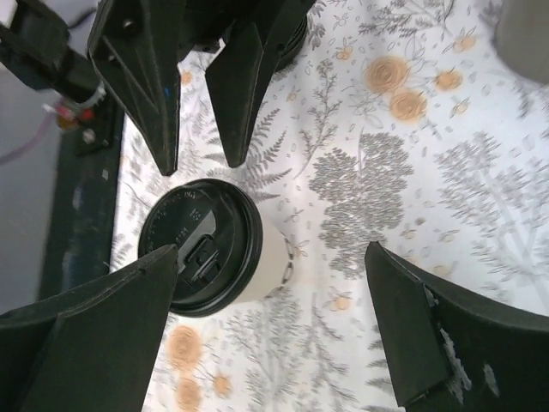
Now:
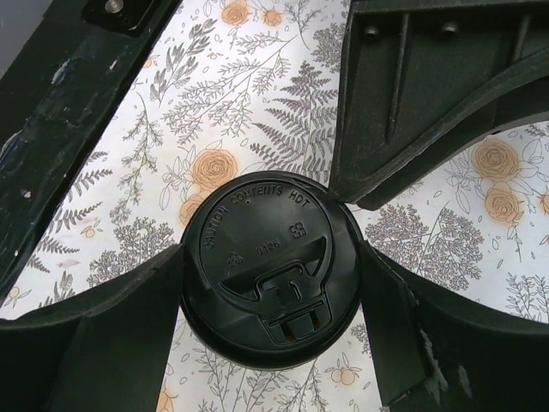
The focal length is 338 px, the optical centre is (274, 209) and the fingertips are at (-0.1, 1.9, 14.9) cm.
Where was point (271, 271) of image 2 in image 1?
[190, 249]
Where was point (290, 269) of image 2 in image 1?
[201, 242]
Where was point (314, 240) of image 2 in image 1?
[208, 216]
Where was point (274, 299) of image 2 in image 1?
[194, 265]
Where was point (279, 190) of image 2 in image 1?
[179, 196]
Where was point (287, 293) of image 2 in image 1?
[202, 257]
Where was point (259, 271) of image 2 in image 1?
[183, 252]
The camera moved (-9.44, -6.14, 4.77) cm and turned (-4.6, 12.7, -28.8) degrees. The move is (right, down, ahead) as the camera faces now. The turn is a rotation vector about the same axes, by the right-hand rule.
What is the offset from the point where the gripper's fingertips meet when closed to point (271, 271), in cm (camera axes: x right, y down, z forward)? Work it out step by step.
Match in image 1: (190, 249)
Lens distortion: small
With the camera's turn undone = (190, 249) rotated by (4.6, -12.7, 28.8) degrees = (105, 156)
Parallax in x = 105 - 271 = -166 px
Pixels from centre = 105 - 274 = -169 px
Depth = (focal length × move right - pixels from centre × move ahead) / parallax = (338 × (-9.44) - (-169) × 4.77) / (-166) = (-3190.72 - (-806.13)) / (-166) = -2384.59 / (-166) = 14.4 cm
Right of the camera = (x - centre x) × depth / focal length = (271 - 274) × 14.4 / 338 = -0.1 cm
Down from the camera = (y - centre y) × depth / focal length = (271 - 209) × 14.4 / 338 = 2.6 cm
From the fingertips = (right, down, depth) - fingertips = (-0.1, 2.6, 14.4) - (-0.1, 1.9, 14.9) = (0.0, 0.7, -0.5) cm
If I closed now, would that point be between the fingertips? yes
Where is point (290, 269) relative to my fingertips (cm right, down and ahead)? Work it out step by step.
Match in image 1: (201, 242)
Lens distortion: small
With the camera's turn undone = (201, 242) rotated by (4.6, -12.7, 28.8) degrees = (120, 156)
Parallax in x = 120 - 290 = -170 px
Pixels from centre = 120 - 274 = -154 px
Depth = (focal length × move right - pixels from centre × move ahead) / parallax = (338 × (-9.44) - (-154) × 4.77) / (-170) = (-3190.72 - (-734.58)) / (-170) = -2456.14 / (-170) = 14.4 cm
Right of the camera = (x - centre x) × depth / focal length = (290 - 274) × 14.4 / 338 = 0.7 cm
Down from the camera = (y - centre y) × depth / focal length = (269 - 209) × 14.4 / 338 = 2.6 cm
From the fingertips = (right, down, depth) - fingertips = (0.7, 2.6, 14.4) - (-0.1, 1.9, 14.9) = (0.8, 0.7, -0.5) cm
If I closed now, would that point be between the fingertips? yes
